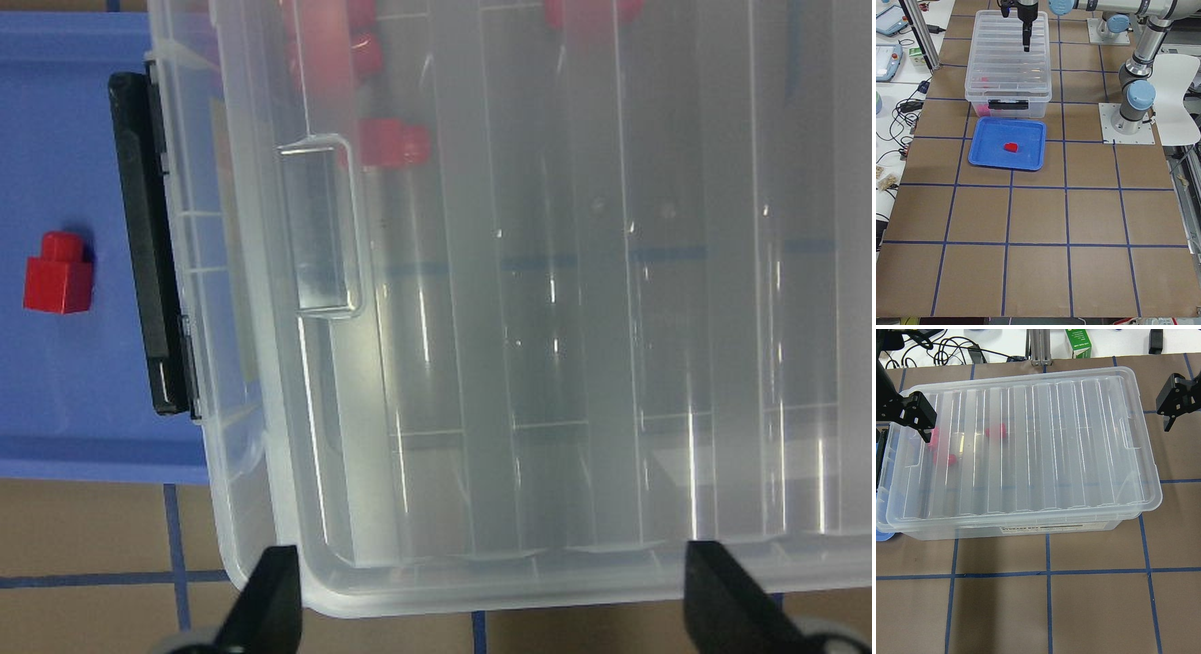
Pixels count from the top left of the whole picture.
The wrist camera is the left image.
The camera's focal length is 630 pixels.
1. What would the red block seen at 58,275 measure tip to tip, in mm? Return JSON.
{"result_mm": 61}
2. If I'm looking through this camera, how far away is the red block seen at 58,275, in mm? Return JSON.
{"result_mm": 450}
